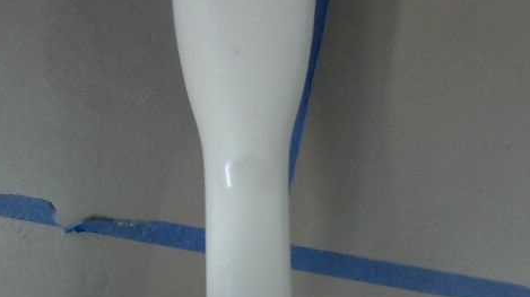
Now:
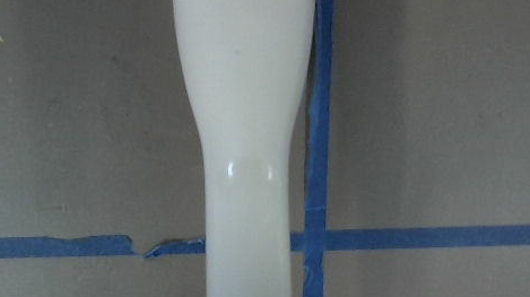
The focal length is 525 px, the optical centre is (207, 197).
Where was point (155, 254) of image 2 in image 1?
[78, 230]
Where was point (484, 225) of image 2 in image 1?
[466, 274]
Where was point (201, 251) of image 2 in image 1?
[132, 237]
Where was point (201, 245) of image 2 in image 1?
[133, 230]
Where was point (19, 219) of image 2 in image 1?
out of view
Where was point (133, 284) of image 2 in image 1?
[48, 259]
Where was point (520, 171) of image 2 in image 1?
[520, 219]
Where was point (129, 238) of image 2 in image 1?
[52, 206]
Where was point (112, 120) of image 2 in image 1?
[55, 64]
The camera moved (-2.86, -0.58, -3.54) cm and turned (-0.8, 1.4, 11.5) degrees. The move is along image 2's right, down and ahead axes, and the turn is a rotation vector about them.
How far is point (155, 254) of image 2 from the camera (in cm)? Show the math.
Match in image 1: (78, 230)
Lens distortion: small
Corrected for the turn = (78, 230) rotated by (0.8, -1.4, -11.5) degrees = (73, 249)
Parallax in x = 73 − 155 = -82 px
Pixels from centre = 73 − 207 = -134 px
Depth = (focal length × move right − pixels from centre × move ahead) ÷ parallax = (525 × (-2.86) − (-134) × (-3.54)) ÷ (-82) = (-1501.5 − 474.36) ÷ (-82) = -1975.86 ÷ (-82) = 24.1 cm
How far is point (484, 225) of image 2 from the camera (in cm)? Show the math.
Match in image 1: (466, 274)
Lens distortion: small
Corrected for the turn = (466, 274) rotated by (0.8, -1.4, -11.5) degrees = (459, 215)
Parallax in x = 459 − 484 = -25 px
Pixels from centre = 459 − 207 = 252 px
Depth = (focal length × move right − pixels from centre × move ahead) ÷ parallax = (525 × (-2.86) − 252 × (-3.54)) ÷ (-25) = (-1501.5 − (-892.08)) ÷ (-25) = -609.42 ÷ (-25) = 24.4 cm
